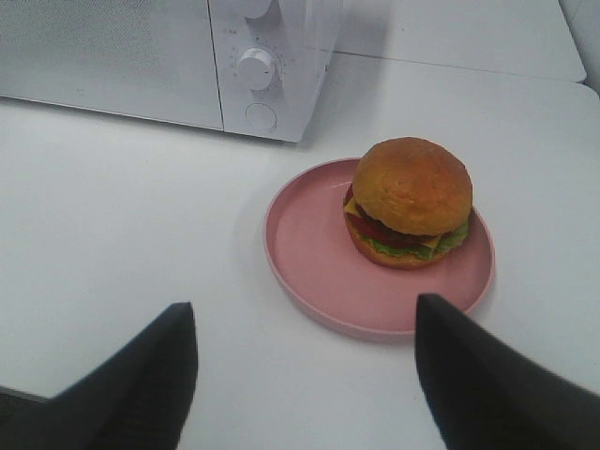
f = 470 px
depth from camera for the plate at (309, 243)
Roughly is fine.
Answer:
approx. 45 cm
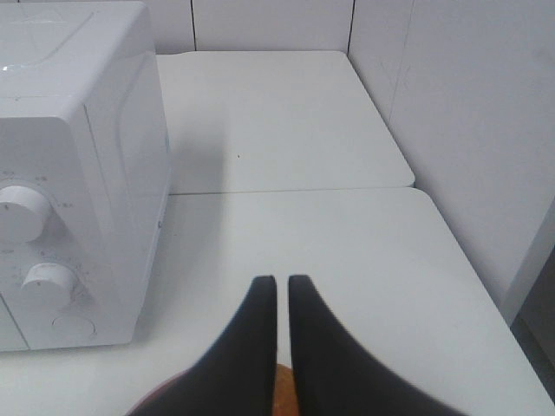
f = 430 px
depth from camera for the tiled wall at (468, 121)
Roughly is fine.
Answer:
approx. 53 cm
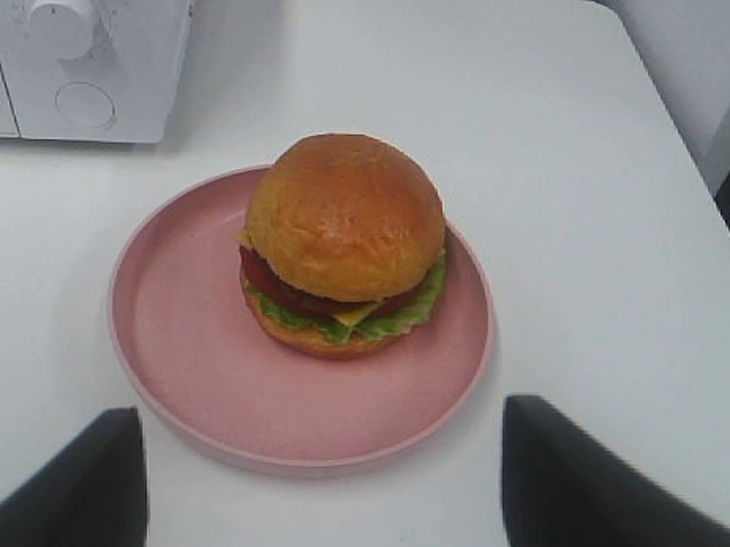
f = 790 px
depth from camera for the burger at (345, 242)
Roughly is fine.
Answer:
approx. 38 cm
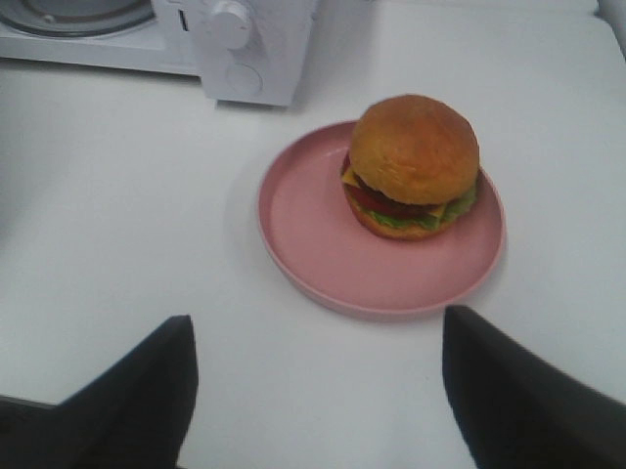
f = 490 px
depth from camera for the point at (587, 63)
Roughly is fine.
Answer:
approx. 58 cm
